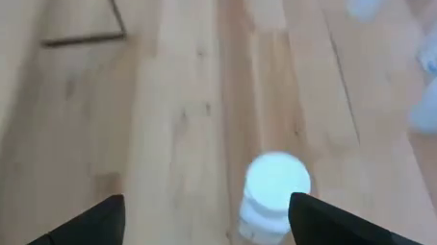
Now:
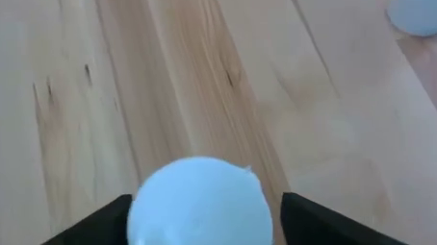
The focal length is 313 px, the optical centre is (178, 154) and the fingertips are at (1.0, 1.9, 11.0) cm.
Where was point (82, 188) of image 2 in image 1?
[192, 177]
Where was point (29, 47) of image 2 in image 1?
[174, 84]
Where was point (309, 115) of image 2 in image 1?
[341, 163]
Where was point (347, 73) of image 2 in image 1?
[370, 145]
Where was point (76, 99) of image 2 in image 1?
[198, 122]
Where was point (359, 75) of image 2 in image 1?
[378, 149]
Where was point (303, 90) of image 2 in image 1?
[340, 148]
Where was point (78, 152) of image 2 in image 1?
[194, 154]
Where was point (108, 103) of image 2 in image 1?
[217, 130]
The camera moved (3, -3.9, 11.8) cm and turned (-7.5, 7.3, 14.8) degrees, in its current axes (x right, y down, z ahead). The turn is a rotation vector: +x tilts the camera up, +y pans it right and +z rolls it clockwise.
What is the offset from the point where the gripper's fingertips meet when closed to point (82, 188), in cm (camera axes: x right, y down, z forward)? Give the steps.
In image 1: (192, 177)
Lens distortion: small
Corrected for the turn = (192, 177) rotated by (7.5, -7.3, -14.8) degrees = (153, 137)
Shift in x = 153 − 82 = 71 px
Pixels from centre = 153 − 178 = -25 px
Depth = (focal length × move right − pixels from centre × move ahead) / shift = (313 × 3 − (-25) × 11.8) / 71 = (939 − (-295)) / 71 = 1234 / 71 = 17.4 cm
Right of the camera = (x − centre x) × depth / focal length = (82 − 178) × 17.4 / 313 = -5.3 cm
Down from the camera = (y − centre y) × depth / focal length = (188 − 154) × 17.4 / 313 = 1.9 cm
Offset = (right, down, depth) − fingertips = (-5.3, 1.9, 17.4) − (1.0, 1.9, 11.0) = (-6.3, 0.0, 6.4) cm
Between the fingers? no
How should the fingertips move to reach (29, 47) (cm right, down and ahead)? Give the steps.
In image 1: (174, 84)
Lens distortion: small
Corrected for the turn = (174, 84) rotated by (7.5, -7.3, -14.8) degrees = (109, 47)
Shift in x = 109 − 29 = 80 px
Pixels from centre = 109 − 178 = -69 px
Depth = (focal length × move right − pixels from centre × move ahead) / shift = (313 × 3 − (-69) × 11.8) / 80 = (939 − (-814.2)) / 80 = 1753.2 / 80 = 21.9 cm
Right of the camera = (x − centre x) × depth / focal length = (29 − 178) × 21.9 / 313 = -10.4 cm
Down from the camera = (y − centre y) × depth / focal length = (47 − 154) × 21.9 / 313 = -7.5 cm
Offset = (right, down, depth) − fingertips = (-10.4, -7.5, 21.9) − (1.0, 1.9, 11.0) = (-11.4, -9.4, 10.9) cm
Between the fingers? no
